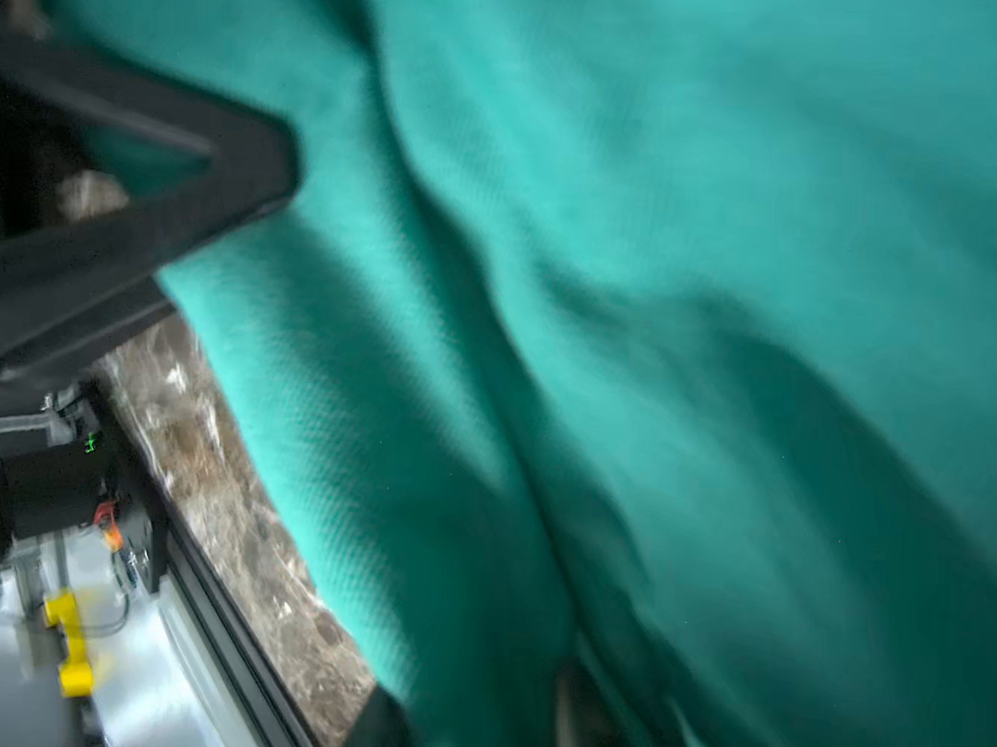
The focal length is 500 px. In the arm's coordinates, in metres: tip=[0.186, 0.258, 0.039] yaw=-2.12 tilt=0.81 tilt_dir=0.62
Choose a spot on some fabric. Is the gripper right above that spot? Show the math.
Fabric: at (845, 341)
Going straight down, the gripper lands at: (479, 684)
Gap right in the image: about 0.048 m
Gap up in the image: about 0.062 m
Image right, in the arm's axes = (cos(yaw), sin(yaw)) = (cos(-2.12), sin(-2.12)) = (-0.522, -0.853)
Image up, in the arm's axes = (-sin(yaw), cos(yaw)) = (0.853, -0.522)
Move = gap right * image right + gap up * image up = 0.048 * (-0.522, -0.853) + 0.062 * (0.853, -0.522) = (0.028, -0.073) m
New position = tip + move = (0.186, 0.258) + (0.028, -0.073) = (0.214, 0.185) m
Length of the move = sqrt(0.028^2 + (-0.073)^2) = 0.078 m
Lined up (within 0.02 m)? 0.078 >= 0.02, so no
